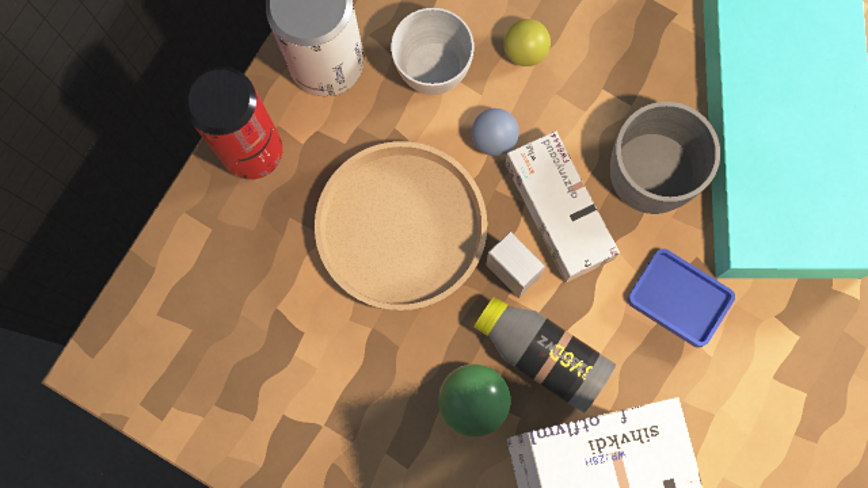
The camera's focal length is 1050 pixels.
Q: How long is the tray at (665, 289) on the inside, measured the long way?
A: approx. 3 inches
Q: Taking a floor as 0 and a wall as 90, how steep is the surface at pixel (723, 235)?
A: approx. 89 degrees
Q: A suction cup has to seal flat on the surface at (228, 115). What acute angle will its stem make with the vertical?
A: approx. 0 degrees
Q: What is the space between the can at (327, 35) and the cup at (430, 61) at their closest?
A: approx. 1 inch
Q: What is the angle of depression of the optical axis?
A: approx. 79 degrees
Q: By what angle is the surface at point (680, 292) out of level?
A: approx. 0 degrees
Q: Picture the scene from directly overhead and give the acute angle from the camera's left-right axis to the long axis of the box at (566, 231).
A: approx. 65 degrees
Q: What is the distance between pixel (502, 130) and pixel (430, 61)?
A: approx. 4 inches
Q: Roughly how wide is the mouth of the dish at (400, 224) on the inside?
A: approx. 5 inches
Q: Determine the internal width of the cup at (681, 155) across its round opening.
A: approx. 3 inches
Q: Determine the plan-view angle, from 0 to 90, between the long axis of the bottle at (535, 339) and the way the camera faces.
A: approx. 52 degrees
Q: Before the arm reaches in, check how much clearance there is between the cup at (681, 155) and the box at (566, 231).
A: approx. 1 inch
